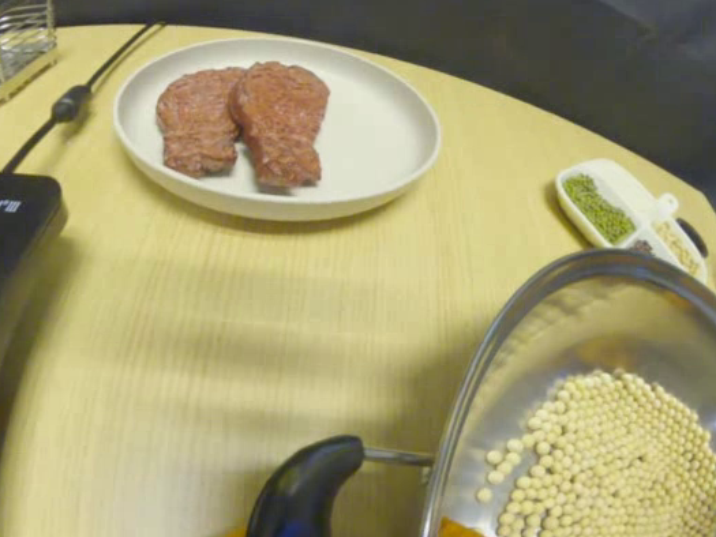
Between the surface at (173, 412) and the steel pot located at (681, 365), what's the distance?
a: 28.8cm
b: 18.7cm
a

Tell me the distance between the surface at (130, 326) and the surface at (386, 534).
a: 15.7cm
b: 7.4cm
a

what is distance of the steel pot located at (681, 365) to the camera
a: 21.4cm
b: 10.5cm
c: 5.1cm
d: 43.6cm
a

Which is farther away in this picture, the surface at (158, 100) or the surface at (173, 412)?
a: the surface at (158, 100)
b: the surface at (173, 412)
a

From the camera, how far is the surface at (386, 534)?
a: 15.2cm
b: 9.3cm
a

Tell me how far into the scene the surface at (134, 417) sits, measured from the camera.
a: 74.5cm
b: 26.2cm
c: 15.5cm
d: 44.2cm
c

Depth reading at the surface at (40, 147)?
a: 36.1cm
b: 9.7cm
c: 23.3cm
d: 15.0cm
c

